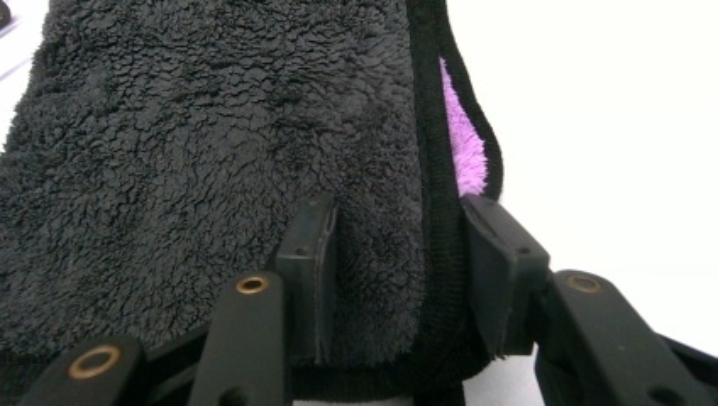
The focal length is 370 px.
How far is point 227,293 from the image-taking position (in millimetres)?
65

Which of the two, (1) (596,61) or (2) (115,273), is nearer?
(2) (115,273)

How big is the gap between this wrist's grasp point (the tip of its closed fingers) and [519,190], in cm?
4.5

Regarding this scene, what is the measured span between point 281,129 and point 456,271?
0.189 ft

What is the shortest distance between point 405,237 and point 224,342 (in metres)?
0.046

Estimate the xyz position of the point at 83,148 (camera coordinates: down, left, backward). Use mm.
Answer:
(-15, 76, -100)

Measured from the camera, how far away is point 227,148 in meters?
0.098

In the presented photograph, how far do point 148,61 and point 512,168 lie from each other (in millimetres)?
121

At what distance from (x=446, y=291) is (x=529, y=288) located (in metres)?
0.019

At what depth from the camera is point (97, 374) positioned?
0.050m

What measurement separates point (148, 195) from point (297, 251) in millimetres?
50

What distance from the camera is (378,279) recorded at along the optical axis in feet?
0.275

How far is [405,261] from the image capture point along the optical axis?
0.274 ft

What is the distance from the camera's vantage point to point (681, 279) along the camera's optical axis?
0.351ft

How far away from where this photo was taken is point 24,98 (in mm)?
108

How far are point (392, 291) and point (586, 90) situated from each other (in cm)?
11.0

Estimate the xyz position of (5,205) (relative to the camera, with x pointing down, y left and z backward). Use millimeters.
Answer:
(1, 92, -95)

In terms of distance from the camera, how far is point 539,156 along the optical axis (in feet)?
0.409

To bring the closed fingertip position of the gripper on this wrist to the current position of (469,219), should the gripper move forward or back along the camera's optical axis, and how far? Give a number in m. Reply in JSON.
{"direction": "back", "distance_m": 0.032}

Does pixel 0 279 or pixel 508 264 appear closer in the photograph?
pixel 508 264

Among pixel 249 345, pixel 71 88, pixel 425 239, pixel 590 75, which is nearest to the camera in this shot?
pixel 249 345

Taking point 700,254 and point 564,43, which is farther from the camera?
point 564,43

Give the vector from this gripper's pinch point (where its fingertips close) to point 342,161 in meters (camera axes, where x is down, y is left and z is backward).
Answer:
(-0.018, 0.014, 0.019)

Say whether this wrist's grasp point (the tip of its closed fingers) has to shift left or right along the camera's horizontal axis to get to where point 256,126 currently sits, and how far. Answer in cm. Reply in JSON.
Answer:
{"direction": "left", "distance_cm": 3.8}

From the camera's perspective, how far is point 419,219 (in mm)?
86

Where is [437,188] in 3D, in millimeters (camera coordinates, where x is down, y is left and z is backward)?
(-4, -19, -89)

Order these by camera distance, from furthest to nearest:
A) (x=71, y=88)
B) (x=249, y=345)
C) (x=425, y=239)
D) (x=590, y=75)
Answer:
(x=590, y=75) > (x=71, y=88) > (x=425, y=239) > (x=249, y=345)
